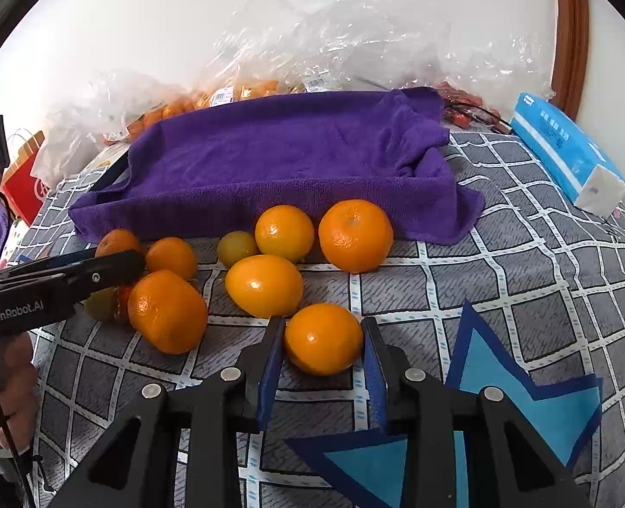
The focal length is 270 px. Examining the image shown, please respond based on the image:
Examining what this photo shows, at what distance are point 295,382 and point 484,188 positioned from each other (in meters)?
0.191

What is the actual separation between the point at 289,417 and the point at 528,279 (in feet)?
0.483

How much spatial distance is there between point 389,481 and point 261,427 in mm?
58

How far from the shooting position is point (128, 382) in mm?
106

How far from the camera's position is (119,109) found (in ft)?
1.021

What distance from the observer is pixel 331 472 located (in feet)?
0.251

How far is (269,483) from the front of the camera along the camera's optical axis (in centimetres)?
7.5

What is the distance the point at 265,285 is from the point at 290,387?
0.154ft

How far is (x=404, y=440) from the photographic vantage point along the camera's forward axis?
8.2 centimetres

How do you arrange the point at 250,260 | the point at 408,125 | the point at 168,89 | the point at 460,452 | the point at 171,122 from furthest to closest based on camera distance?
the point at 168,89
the point at 171,122
the point at 408,125
the point at 250,260
the point at 460,452

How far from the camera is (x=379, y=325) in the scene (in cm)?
12.3

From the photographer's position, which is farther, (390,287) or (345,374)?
(390,287)

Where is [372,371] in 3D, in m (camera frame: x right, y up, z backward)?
(0.021, -0.041, -0.085)

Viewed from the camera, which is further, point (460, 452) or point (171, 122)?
point (171, 122)

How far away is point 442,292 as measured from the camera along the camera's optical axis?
0.129 m

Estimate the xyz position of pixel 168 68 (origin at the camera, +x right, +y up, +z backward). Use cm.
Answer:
(-30.6, 38.8, -39.8)

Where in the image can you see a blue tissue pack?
(563, 153)

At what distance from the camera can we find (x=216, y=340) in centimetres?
12.6
